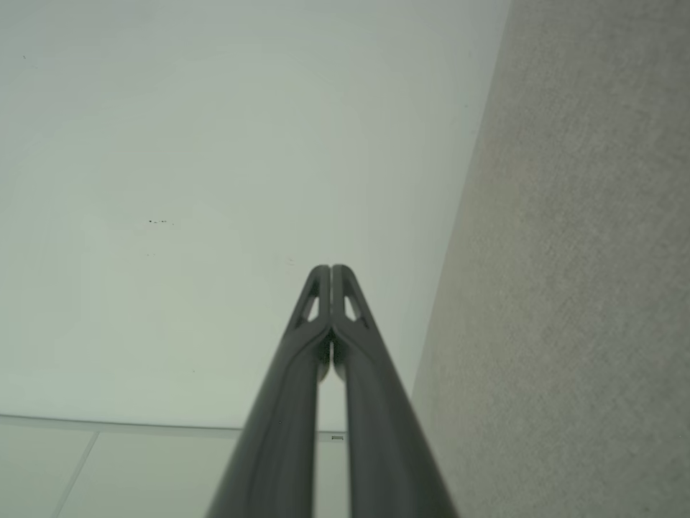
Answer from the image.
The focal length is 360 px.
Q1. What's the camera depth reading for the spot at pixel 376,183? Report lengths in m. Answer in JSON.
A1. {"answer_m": 0.600}

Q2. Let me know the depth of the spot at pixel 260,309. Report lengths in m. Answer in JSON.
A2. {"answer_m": 0.766}

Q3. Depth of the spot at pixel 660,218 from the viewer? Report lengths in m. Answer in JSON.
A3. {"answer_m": 0.149}

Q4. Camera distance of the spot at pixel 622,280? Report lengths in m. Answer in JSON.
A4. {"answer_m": 0.169}

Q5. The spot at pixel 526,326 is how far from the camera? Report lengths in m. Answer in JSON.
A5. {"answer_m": 0.248}

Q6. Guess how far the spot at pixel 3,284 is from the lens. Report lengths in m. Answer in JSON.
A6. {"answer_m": 0.710}

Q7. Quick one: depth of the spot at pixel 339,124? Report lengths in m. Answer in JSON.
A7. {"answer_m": 0.541}

